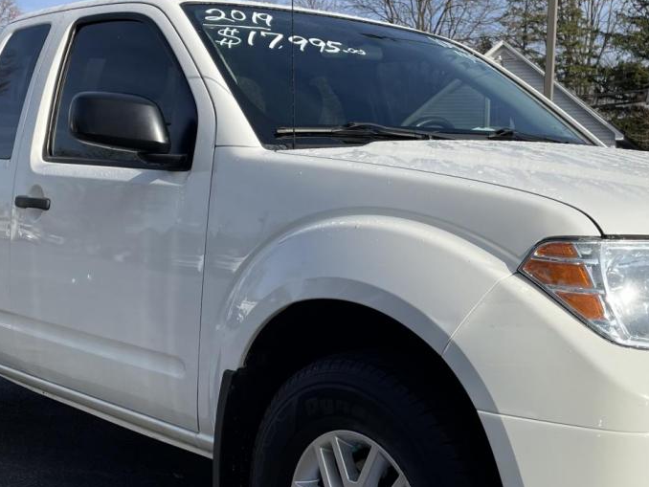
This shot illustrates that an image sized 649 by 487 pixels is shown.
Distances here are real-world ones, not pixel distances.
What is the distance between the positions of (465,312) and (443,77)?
1842 millimetres

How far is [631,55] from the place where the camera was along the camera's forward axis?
4313cm

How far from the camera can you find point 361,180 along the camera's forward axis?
115 inches

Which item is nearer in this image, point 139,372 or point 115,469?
point 139,372

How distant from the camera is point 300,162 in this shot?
10.2 feet

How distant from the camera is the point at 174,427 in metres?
3.55

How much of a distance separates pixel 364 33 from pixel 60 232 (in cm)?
135

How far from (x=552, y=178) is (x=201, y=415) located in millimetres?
1313

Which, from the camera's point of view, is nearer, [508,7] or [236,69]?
[236,69]

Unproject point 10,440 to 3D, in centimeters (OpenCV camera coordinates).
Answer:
(-158, 99, 562)

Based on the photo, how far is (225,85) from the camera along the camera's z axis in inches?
139

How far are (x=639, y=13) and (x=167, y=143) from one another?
138ft

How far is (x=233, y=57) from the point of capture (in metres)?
3.69

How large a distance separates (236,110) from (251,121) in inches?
2.4

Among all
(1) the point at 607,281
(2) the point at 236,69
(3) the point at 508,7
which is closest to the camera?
(1) the point at 607,281

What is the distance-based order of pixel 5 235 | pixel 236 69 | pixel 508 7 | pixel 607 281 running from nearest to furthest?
pixel 607 281 → pixel 236 69 → pixel 5 235 → pixel 508 7

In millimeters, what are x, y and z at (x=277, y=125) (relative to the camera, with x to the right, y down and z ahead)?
(-145, -361, 3467)

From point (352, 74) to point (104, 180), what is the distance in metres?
0.93

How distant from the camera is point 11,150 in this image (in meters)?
4.42

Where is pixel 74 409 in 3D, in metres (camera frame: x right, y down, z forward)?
(-1.45, 0.96, 6.47)

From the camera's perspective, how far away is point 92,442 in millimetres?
5630

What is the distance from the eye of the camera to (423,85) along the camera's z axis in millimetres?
4087
